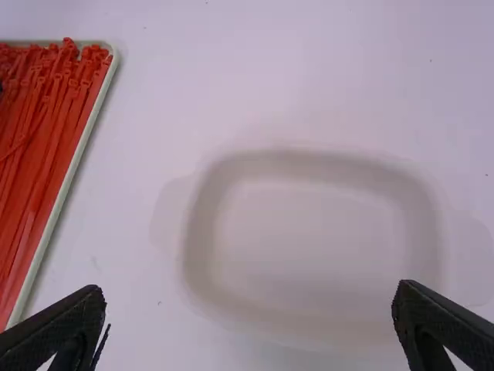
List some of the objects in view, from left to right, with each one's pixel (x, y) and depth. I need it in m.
red zip tie: [25, 53], 0.377 m
red zip tie: [56, 92], 0.339 m
white plastic tray: [310, 247], 0.249 m

